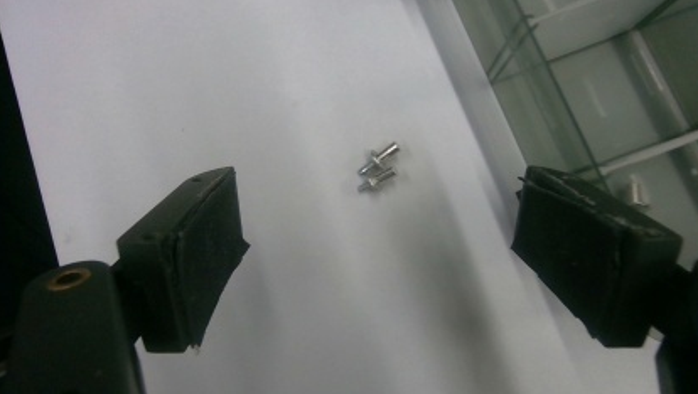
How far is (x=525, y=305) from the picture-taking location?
0.452 feet

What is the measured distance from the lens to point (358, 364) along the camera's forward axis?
5.52 inches

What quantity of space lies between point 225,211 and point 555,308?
12.4 cm

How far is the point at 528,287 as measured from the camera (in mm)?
138

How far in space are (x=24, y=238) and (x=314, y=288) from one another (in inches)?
5.02

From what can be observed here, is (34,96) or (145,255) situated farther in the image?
(34,96)

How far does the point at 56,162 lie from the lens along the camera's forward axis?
159 millimetres

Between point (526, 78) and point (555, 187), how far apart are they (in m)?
0.04

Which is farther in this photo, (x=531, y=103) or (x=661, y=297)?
(x=531, y=103)

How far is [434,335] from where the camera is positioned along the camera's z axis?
13.9cm

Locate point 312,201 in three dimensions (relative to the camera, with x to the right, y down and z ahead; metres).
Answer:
(-0.015, 0.002, 0.149)

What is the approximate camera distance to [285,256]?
14.7 centimetres

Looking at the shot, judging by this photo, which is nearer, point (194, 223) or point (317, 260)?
point (194, 223)

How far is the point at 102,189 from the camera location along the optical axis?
15.6cm

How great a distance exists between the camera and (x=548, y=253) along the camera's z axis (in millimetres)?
85

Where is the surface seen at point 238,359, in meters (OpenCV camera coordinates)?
(-0.043, 0.064, 0.144)

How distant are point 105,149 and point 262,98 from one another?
0.07m

